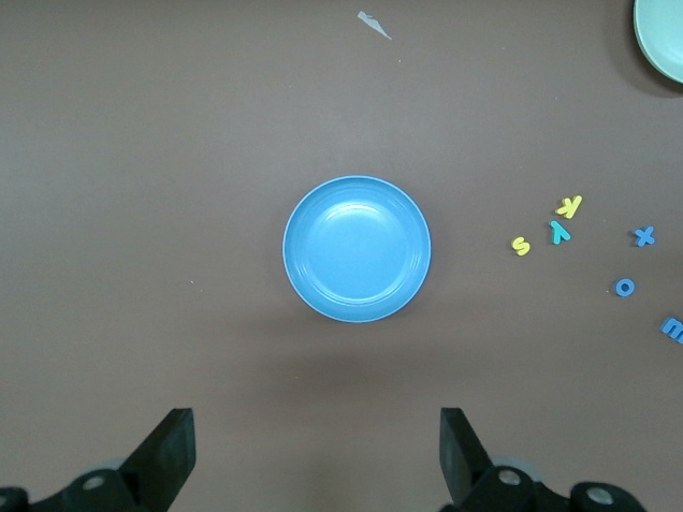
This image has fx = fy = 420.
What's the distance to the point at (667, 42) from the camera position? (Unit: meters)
Looks like 0.521 meters.

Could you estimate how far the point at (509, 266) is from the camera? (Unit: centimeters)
Close to 57.3 centimeters.

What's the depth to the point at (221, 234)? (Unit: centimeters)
It's roughly 58.0 centimeters from the lens.

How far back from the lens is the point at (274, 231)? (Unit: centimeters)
Looks like 57.8 centimeters.

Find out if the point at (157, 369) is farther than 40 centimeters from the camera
Yes

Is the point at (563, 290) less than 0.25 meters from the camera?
No

